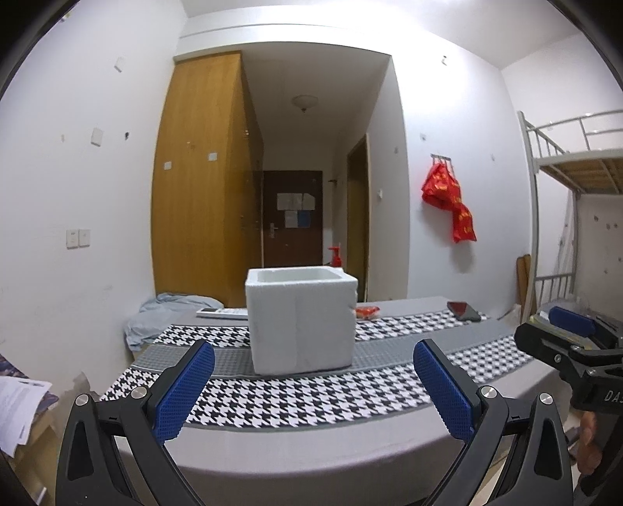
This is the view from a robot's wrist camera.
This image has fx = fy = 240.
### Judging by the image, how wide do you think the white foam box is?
0.174 m

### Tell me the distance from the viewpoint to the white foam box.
0.371 m

